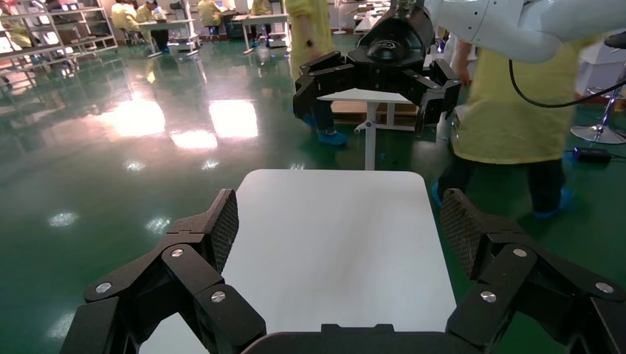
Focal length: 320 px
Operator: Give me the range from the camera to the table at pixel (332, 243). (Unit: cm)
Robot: I'd say 66.0 centimetres.
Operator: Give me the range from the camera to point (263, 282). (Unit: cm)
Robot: I'd say 58.0 centimetres.
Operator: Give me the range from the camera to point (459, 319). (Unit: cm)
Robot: I'd say 7.6 centimetres.
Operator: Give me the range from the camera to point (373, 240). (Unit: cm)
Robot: I'd say 67.0 centimetres.
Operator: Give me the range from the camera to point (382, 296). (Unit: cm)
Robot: I'd say 55.9 centimetres.
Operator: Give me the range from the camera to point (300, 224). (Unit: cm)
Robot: I'd say 70.5 centimetres.
